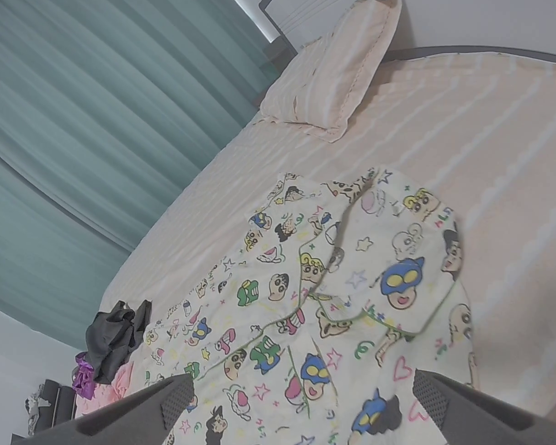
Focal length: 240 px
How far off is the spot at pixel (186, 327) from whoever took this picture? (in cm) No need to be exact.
Around 44 centimeters

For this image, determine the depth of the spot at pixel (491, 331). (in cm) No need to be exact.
Around 14 centimeters

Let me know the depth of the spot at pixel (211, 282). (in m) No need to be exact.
Around 0.47 meters

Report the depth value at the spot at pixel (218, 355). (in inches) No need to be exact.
Around 13 inches

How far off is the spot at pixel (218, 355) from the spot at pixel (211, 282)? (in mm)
Around 170 millimeters

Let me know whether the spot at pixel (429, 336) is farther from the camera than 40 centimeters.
No

